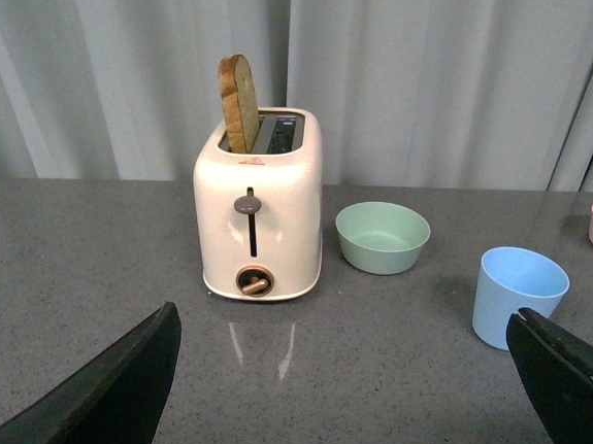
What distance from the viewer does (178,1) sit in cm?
60.5

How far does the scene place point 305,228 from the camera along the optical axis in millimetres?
407

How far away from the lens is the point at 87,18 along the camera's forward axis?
59.3cm

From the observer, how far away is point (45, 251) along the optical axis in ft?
1.79

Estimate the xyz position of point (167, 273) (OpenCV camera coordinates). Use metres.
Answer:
(-0.158, 0.063, 0.504)

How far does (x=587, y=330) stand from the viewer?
1.402 ft

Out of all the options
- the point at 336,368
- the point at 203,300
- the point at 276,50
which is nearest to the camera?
the point at 336,368

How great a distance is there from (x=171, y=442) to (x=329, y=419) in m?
0.13

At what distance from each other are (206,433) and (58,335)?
7.89 inches

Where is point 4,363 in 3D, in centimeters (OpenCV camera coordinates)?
(-27.4, 13.3, 38.4)

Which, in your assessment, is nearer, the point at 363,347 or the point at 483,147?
the point at 363,347

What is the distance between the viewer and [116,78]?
632 mm

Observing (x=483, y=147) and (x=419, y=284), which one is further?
(x=483, y=147)

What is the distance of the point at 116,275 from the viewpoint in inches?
19.71

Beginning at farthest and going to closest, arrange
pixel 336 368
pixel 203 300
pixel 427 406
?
1. pixel 203 300
2. pixel 336 368
3. pixel 427 406

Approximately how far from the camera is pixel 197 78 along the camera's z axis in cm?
64.8

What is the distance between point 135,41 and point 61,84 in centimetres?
15.8

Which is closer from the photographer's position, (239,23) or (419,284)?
(419,284)

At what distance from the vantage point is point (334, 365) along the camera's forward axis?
1.262ft

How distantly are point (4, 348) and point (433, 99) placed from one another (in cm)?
64.7

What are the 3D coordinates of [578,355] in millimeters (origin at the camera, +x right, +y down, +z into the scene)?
(54, 26, 77)

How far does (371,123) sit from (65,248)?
49.2cm

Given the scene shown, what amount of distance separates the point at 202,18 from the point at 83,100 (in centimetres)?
25.8
